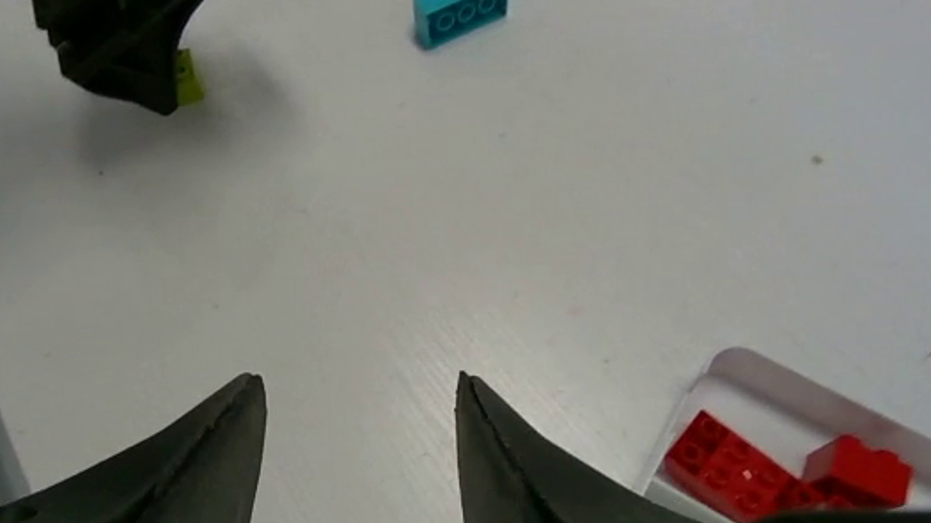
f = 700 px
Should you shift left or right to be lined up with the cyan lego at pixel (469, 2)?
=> Right
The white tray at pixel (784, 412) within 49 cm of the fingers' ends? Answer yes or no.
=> Yes
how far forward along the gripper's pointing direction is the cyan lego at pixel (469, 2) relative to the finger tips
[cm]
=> 37.4 cm
